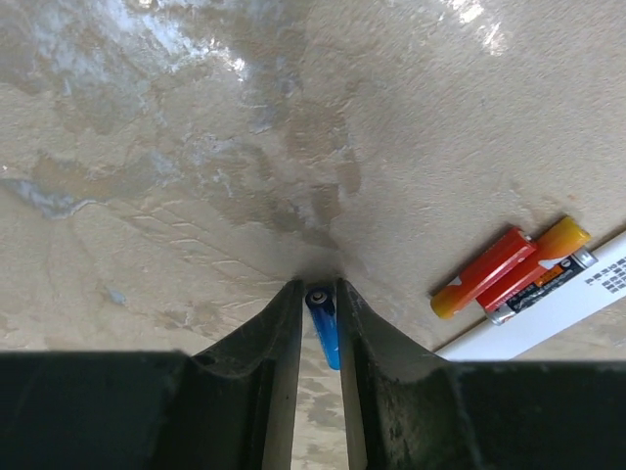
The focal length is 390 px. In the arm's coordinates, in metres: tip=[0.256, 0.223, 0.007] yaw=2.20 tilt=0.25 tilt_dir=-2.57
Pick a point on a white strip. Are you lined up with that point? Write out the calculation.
White strip: at (585, 294)
Going straight down, the gripper lands at: (317, 287)
Offset right in the image ≈ 0.102 m
Offset up in the image ≈ 0.000 m
Image right, in the arm's axes = (cos(yaw), sin(yaw)) = (cos(2.20), sin(2.20)) = (-0.589, 0.808)
Image up, in the arm's axes = (-sin(yaw), cos(yaw)) = (-0.808, -0.589)
Move = offset right × image right + offset up × image up = 0.102 × (-0.589, 0.808) + 0.000 × (-0.808, -0.589) = (-0.060, 0.082) m
Goal = tip + move = (0.256, 0.223) + (-0.060, 0.082) = (0.196, 0.305) m
Length of the move = √((-0.060)² + 0.082²) = 0.102 m
Lined up (within 0.02 m)? 0.102 ≥ 0.02, so no
